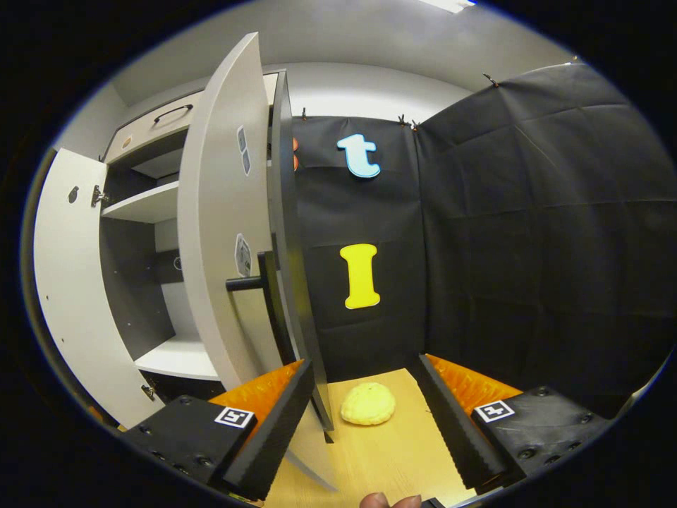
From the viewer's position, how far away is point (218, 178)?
140 millimetres

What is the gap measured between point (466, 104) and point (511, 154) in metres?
0.397

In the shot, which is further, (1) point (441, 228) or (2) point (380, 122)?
(2) point (380, 122)

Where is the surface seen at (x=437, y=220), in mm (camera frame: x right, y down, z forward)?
(463, -182, 983)

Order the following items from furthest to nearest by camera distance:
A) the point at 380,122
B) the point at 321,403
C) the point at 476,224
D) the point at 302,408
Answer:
the point at 380,122, the point at 476,224, the point at 321,403, the point at 302,408

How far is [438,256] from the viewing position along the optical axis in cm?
98.2

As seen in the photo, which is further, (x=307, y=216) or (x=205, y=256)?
(x=307, y=216)

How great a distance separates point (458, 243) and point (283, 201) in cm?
79.2

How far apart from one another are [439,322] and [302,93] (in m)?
1.644

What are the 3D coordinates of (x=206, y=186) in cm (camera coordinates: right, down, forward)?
(-8.5, -4.9, 12.2)

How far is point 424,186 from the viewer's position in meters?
1.056

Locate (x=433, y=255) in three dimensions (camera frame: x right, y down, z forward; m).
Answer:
(0.453, 0.008, 1.017)

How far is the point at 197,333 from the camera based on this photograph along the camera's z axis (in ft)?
2.146

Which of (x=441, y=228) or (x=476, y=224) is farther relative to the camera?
(x=441, y=228)

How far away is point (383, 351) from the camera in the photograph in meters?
1.022

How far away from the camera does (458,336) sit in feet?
2.824

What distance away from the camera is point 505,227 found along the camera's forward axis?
2.111ft

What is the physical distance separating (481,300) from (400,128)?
115.5cm

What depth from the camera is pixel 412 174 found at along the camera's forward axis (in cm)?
109.1

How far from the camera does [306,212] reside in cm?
97.4

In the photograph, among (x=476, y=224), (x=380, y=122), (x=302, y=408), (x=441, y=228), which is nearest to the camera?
(x=302, y=408)

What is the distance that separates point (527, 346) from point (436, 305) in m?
0.513

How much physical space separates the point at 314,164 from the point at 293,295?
843mm
